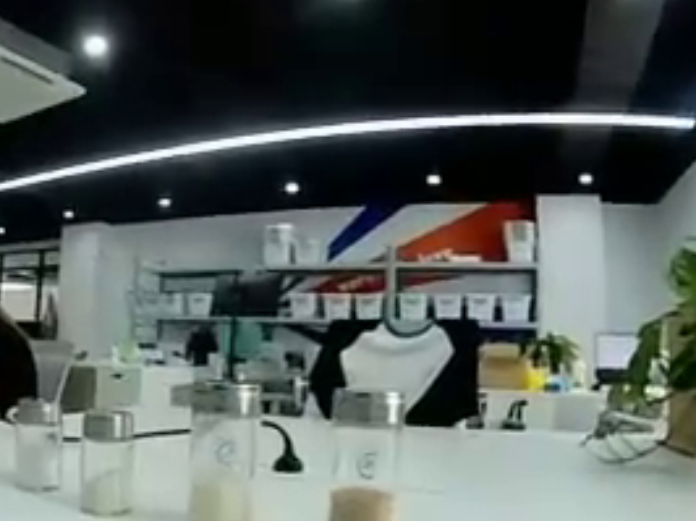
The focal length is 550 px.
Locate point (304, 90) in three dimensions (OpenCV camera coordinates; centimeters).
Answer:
(-29.1, -136.5, 431.5)

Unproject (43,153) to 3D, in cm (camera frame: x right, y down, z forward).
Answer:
(-292.4, -114.6, 480.5)

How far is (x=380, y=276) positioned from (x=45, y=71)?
360.7 cm

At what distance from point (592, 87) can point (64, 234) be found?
5352 millimetres

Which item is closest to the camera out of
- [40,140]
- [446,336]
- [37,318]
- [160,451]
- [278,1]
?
[160,451]

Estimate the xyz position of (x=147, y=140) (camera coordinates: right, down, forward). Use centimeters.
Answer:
(-182.0, -116.9, 488.5)

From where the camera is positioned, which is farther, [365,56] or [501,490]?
[365,56]

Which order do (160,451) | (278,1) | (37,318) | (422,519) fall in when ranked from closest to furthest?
(422,519) → (160,451) → (278,1) → (37,318)

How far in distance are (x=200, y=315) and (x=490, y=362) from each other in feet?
11.49

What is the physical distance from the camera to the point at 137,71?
3.86 meters

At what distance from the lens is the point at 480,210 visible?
554.4cm

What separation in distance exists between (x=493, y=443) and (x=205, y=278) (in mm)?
5076

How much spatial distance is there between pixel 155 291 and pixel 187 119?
6.560 feet

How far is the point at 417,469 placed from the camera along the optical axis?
0.70 metres

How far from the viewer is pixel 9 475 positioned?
460 millimetres

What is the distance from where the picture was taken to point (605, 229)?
199.29 inches

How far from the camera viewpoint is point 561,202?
5219mm

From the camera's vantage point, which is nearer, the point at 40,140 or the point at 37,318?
the point at 40,140

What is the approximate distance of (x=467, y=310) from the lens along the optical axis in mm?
5027

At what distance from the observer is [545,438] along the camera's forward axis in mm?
1037

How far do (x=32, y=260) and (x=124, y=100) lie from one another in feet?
7.65

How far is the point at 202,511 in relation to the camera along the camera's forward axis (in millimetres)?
377

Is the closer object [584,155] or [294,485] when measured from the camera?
[294,485]
